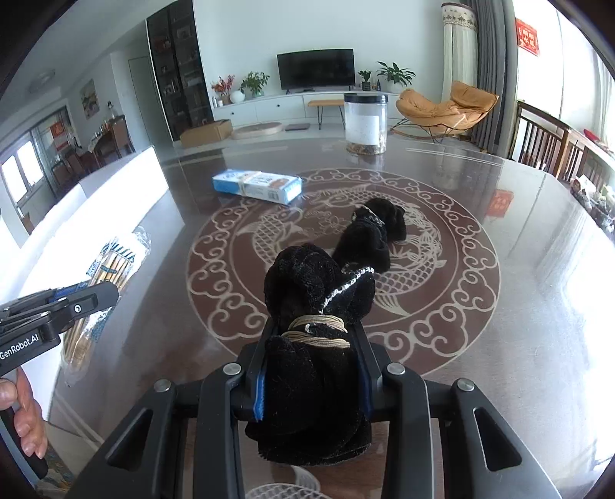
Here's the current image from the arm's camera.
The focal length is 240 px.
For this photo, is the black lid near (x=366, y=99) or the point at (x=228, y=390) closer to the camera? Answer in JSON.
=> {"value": "point at (x=228, y=390)"}
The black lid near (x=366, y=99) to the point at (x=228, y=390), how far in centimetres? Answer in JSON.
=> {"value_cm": 46.9}
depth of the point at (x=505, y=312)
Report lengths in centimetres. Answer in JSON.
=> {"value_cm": 17.1}
